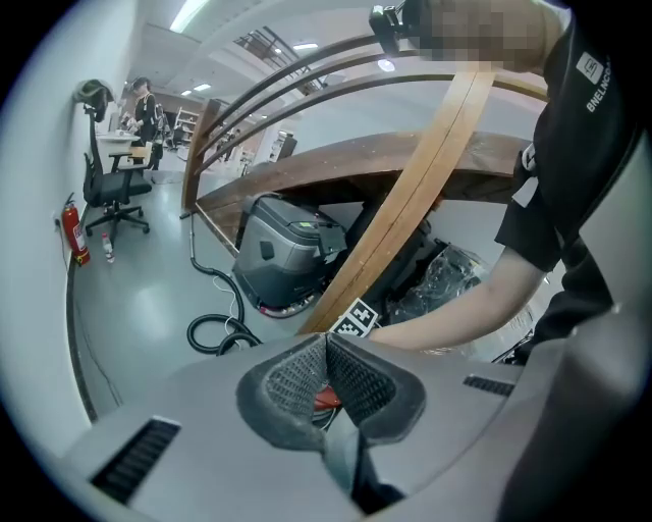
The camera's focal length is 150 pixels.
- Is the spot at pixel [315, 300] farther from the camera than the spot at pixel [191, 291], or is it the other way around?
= spot at pixel [315, 300]
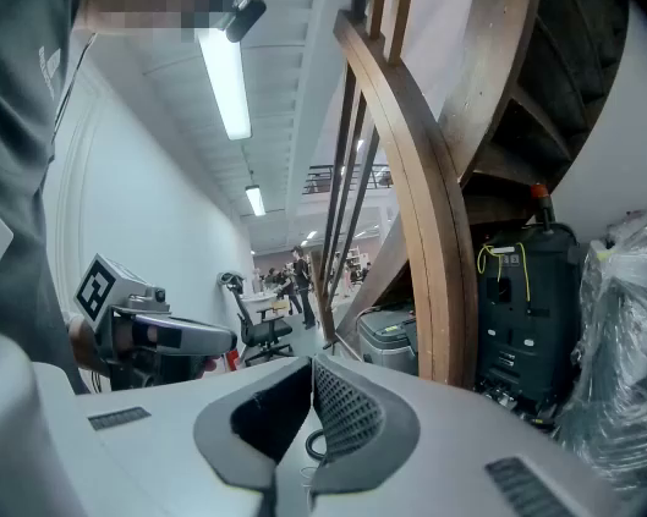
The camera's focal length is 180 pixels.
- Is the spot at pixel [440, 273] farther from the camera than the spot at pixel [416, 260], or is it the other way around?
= spot at pixel [416, 260]
